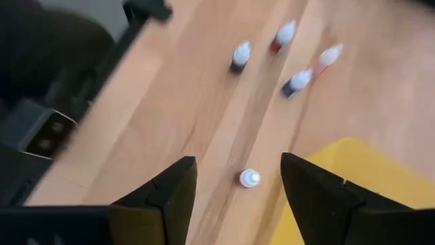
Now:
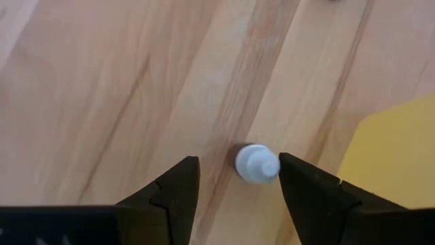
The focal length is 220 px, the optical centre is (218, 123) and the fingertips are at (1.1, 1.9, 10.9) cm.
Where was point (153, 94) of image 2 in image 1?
[196, 146]
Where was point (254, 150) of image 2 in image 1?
[248, 171]
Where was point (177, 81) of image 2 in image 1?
[208, 139]
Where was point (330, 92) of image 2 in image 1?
[288, 144]
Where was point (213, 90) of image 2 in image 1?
[226, 143]
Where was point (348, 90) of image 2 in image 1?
[298, 143]
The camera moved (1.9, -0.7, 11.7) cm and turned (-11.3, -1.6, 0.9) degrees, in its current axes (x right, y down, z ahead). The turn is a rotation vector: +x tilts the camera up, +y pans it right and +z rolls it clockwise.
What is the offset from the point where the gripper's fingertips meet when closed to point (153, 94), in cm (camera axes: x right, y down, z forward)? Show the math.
Match in image 1: (196, 146)
Lens distortion: small
With the camera's turn undone = (196, 146) rotated by (11.3, 1.6, -0.9) degrees = (202, 103)
Parallax in x = 202 - 153 = 49 px
Pixels from centre = 202 - 218 = -16 px
Depth = (focal length × move right - pixels from centre × move ahead) / parallax = (220 × 1.9 - (-16) × 11.7) / 49 = (418 - (-187.2)) / 49 = 605.2 / 49 = 12.4 cm
Right of the camera = (x - centre x) × depth / focal length = (153 - 218) × 12.4 / 220 = -3.7 cm
Down from the camera = (y - centre y) × depth / focal length = (94 - 123) × 12.4 / 220 = -1.6 cm
Offset = (right, down, depth) - fingertips = (-3.7, -1.6, 12.4) - (1.1, 1.9, 10.9) = (-4.8, -3.5, 1.5) cm
Between the fingers? no
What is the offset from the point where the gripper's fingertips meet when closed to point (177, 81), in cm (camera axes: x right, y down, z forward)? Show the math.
Match in image 1: (208, 139)
Lens distortion: small
With the camera's turn undone = (208, 139) rotated by (11.3, 1.6, -0.9) degrees = (214, 96)
Parallax in x = 214 - 177 = 37 px
Pixels from centre = 214 - 218 = -4 px
Depth = (focal length × move right - pixels from centre × move ahead) / parallax = (220 × 1.9 - (-4) × 11.7) / 37 = (418 - (-46.8)) / 37 = 464.8 / 37 = 12.6 cm
Right of the camera = (x - centre x) × depth / focal length = (177 - 218) × 12.6 / 220 = -2.3 cm
Down from the camera = (y - centre y) × depth / focal length = (81 - 123) × 12.6 / 220 = -2.4 cm
Offset = (right, down, depth) - fingertips = (-2.3, -2.4, 12.6) - (1.1, 1.9, 10.9) = (-3.4, -4.3, 1.7) cm
Between the fingers? no
